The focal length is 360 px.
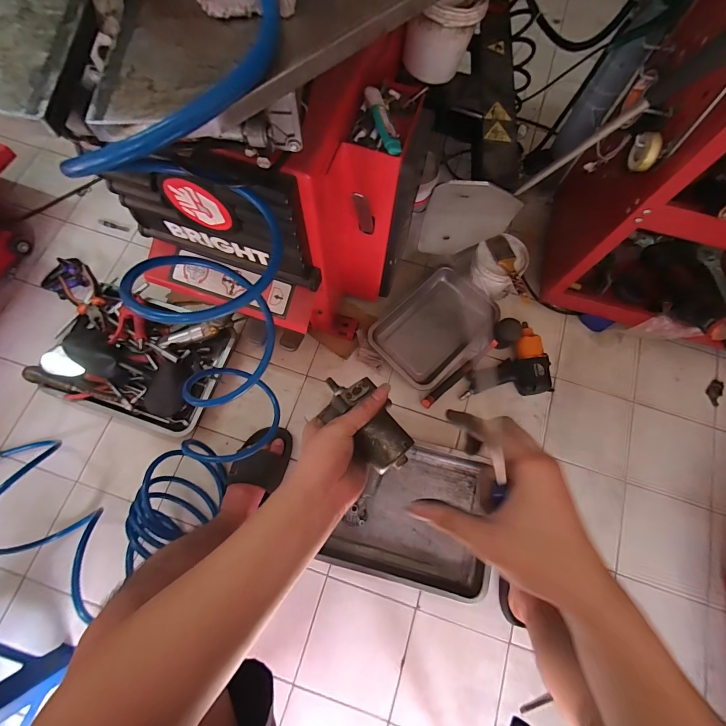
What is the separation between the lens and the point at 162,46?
0.246 m

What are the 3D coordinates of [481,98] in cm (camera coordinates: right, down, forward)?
(24.2, -53.9, 73.1)

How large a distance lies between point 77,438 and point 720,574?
1.499 metres

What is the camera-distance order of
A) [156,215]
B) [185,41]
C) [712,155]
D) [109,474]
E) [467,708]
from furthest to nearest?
[109,474] → [467,708] → [156,215] → [712,155] → [185,41]

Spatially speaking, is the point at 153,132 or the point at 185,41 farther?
the point at 185,41

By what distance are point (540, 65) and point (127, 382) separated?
1675 mm

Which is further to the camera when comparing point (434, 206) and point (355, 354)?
point (355, 354)

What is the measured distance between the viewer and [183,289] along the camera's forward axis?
73.1cm

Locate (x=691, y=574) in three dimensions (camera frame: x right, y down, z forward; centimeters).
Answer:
(74.1, 47.6, 80.7)

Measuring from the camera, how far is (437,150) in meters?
1.129

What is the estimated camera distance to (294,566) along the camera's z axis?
0.295 meters

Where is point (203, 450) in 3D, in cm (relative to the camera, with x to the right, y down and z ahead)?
(-35.7, 19.6, 80.0)

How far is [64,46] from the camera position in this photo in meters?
0.240

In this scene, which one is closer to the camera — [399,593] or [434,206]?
[434,206]

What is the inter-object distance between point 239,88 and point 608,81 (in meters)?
0.971

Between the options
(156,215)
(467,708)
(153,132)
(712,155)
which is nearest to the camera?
(153,132)

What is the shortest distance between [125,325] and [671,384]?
137.3 cm

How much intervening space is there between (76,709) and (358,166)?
620mm

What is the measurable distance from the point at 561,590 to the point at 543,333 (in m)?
0.834

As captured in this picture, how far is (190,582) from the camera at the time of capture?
27.0 cm

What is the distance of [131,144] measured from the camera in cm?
22.7

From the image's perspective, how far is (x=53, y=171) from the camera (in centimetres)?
103.8

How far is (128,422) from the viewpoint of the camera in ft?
2.830
